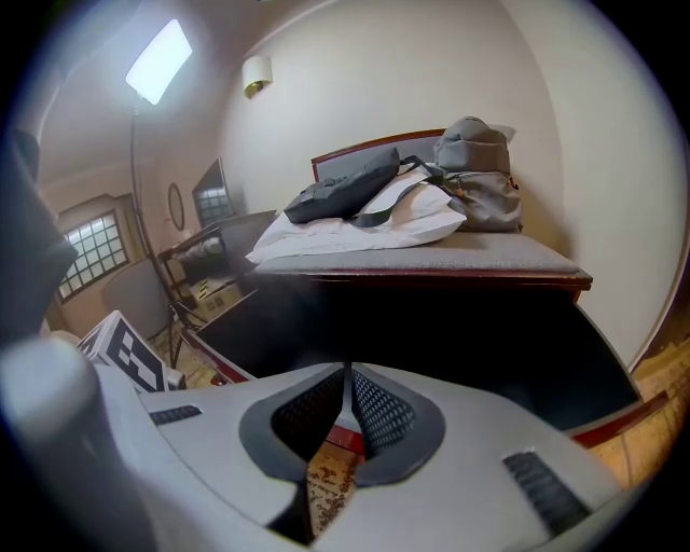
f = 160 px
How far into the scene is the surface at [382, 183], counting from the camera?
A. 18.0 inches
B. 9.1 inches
A
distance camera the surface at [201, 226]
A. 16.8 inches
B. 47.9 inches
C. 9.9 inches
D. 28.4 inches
B
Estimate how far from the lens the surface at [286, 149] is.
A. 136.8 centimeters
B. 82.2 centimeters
B
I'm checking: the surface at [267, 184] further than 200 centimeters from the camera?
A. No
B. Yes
A
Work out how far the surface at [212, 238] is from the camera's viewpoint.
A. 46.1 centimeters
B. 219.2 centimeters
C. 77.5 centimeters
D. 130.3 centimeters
C
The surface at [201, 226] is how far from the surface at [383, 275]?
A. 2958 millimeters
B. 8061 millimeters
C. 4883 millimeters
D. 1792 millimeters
D
